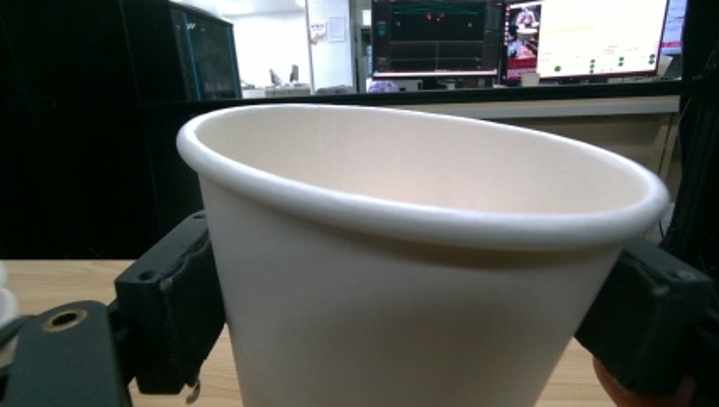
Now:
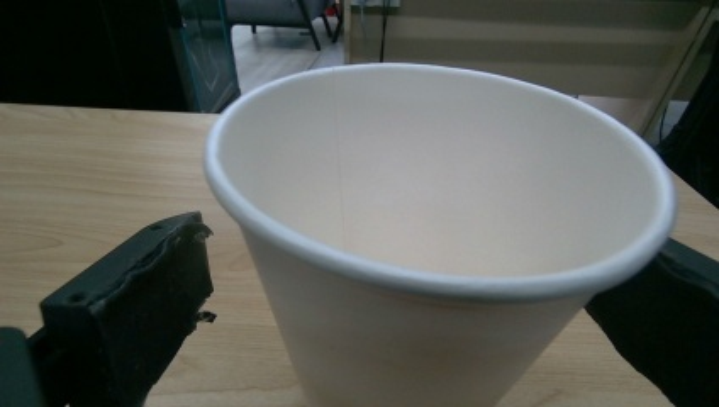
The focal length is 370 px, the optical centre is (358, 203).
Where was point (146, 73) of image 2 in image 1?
[180, 209]
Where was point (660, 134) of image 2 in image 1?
[661, 233]
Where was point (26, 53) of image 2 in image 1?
[82, 200]
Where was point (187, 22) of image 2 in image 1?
hidden
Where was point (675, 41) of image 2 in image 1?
[648, 153]
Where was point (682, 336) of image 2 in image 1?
on the gripper
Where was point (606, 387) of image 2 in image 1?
out of view
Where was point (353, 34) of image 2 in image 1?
hidden
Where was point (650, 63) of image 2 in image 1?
hidden
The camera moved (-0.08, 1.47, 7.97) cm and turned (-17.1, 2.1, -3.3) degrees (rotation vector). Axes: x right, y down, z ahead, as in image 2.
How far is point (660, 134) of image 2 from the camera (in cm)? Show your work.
Same point in image 1: (661, 233)
Lens distortion: small
Corrected for the turn = (661, 233) rotated by (17.1, -2.1, 3.3) degrees = (644, 139)
Shift in x = 644 - 660 = -16 px
Pixels from centre = 644 - 358 = 286 px
Depth = (focal length * move right - pixels from centre * move ahead) / shift = (370 * (-0.08) - 286 * 7.97) / (-16) = (-29.6 - 2279.42) / (-16) = -2309.02 / (-16) = 144.3 cm
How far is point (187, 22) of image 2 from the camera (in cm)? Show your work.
Same point in image 1: hidden, so can't triangulate
Depth by eye ~ 137.3 cm
